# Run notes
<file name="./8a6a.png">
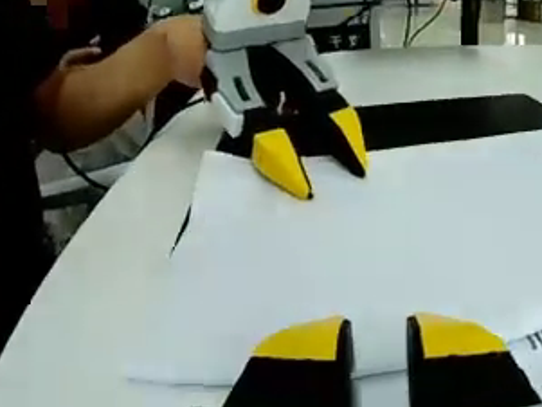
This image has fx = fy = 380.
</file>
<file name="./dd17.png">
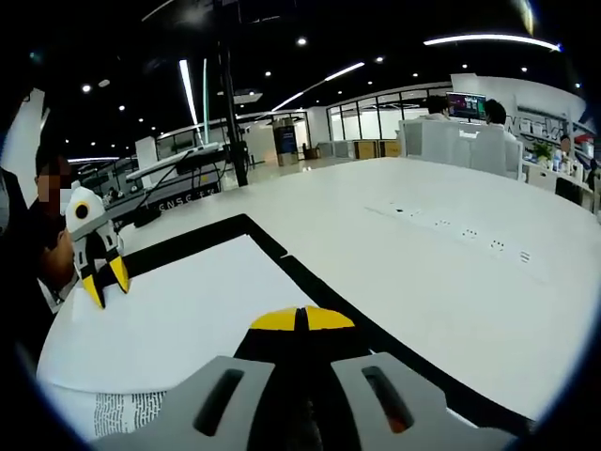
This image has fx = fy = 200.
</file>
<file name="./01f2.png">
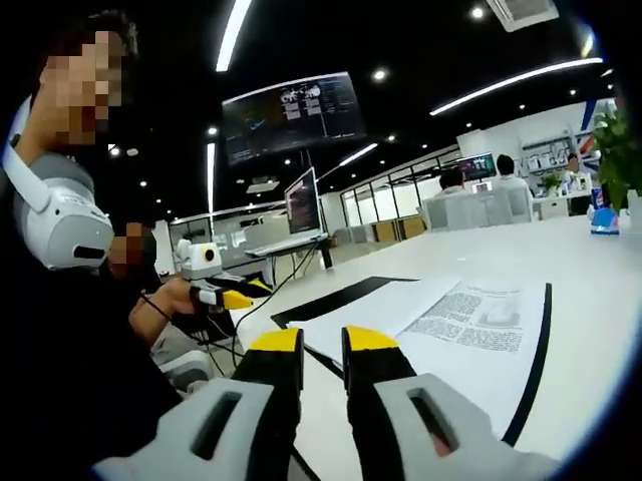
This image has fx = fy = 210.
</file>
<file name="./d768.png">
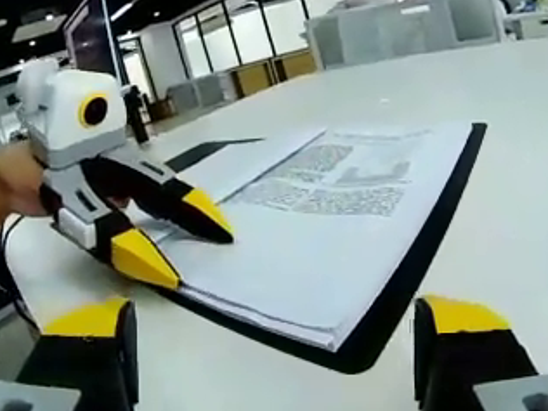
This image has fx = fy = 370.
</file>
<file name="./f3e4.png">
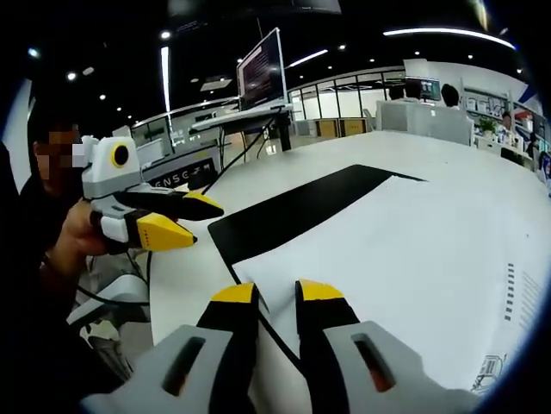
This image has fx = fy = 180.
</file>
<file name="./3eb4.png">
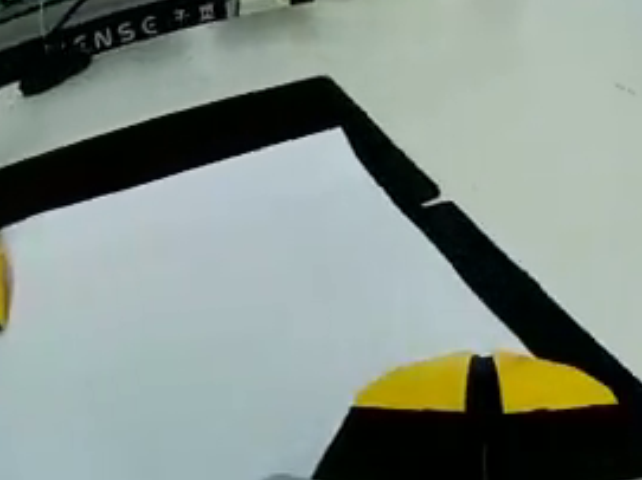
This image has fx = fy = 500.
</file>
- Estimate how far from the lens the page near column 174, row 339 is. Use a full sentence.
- In camera coordinates, the page near column 174, row 339 has a depth of 16.3 cm.
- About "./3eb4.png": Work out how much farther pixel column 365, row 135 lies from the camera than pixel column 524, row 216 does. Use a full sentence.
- Seen from the camera, pixel column 365, row 135 lies further off than pixel column 524, row 216 by about 7.9 cm.
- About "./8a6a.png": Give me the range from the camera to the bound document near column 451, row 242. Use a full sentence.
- The distance between the lens and the bound document near column 451, row 242 is 16.9 cm.
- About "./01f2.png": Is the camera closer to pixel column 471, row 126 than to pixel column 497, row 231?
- nope
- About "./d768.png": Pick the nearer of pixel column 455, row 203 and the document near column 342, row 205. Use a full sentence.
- Of the document near column 342, row 205 and pixel column 455, row 203, the one nearer the lens is pixel column 455, row 203.
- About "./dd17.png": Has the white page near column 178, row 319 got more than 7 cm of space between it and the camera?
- yep
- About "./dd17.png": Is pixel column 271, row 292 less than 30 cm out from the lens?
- yep
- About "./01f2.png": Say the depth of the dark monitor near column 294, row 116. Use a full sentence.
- Seen from the camera, the dark monitor near column 294, row 116 lies at a depth of 78.9 cm.
